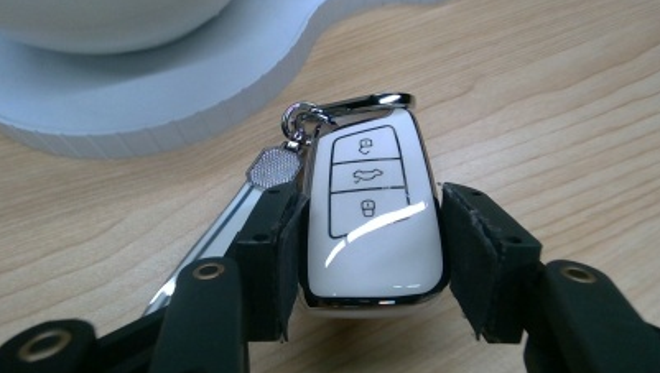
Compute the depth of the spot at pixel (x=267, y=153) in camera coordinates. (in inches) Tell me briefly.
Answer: The spot at pixel (x=267, y=153) sits 5.3 inches from the camera.
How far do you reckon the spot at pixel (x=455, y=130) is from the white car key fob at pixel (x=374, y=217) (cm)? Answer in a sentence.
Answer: The estimated distance from the white car key fob at pixel (x=374, y=217) to the spot at pixel (x=455, y=130) is 8.5 centimeters.
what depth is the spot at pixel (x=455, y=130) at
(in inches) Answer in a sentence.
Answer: Seen from the camera, the spot at pixel (x=455, y=130) lies at a depth of 5.9 inches.
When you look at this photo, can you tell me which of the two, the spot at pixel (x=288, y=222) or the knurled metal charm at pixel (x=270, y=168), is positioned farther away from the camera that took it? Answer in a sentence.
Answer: Between the spot at pixel (x=288, y=222) and the knurled metal charm at pixel (x=270, y=168), the object deeper in the scene is the knurled metal charm at pixel (x=270, y=168).
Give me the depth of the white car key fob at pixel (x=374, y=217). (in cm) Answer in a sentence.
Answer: The camera sees the white car key fob at pixel (x=374, y=217) at a depth of 8.5 centimeters.
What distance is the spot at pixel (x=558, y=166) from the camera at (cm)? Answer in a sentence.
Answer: From where the picture was taken, the spot at pixel (x=558, y=166) is about 14.2 centimeters away.
